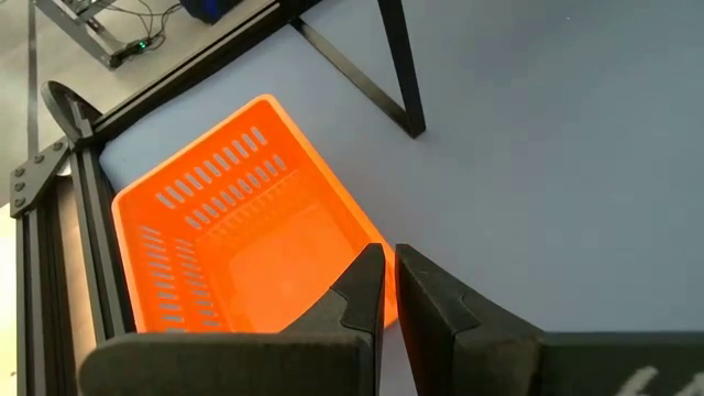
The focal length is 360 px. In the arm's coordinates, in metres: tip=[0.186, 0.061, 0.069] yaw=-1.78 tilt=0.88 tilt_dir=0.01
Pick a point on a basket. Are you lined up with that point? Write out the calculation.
Basket: at (243, 224)
Going straight down, the gripper lands at: (417, 316)
Error right in the picture ≈ -0.111 m
Error up in the picture ≈ 0.065 m
Picture right, in the arm's axes = (cos(yaw), sin(yaw)) = (cos(-1.78), sin(-1.78)) = (-0.208, -0.978)
Picture up, in the arm's axes = (-sin(yaw), cos(yaw)) = (0.978, -0.208)
Move = error right * picture right + error up * picture up = -0.111 * (-0.208, -0.978) + 0.065 * (0.978, -0.208) = (0.087, 0.095) m
New position = tip + move = (0.186, 0.061) + (0.087, 0.095) = (0.273, 0.156) m
Length of the move = sqrt(0.087^2 + 0.095^2) = 0.129 m
Lined up (within 0.02 m)? 0.129 >= 0.02, so no
